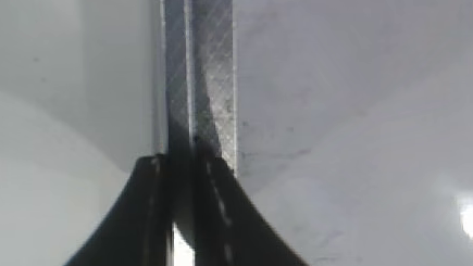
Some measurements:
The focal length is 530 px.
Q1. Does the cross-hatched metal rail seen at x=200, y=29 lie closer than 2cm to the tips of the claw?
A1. No.

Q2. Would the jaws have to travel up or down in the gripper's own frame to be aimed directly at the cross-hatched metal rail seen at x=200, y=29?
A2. Up.

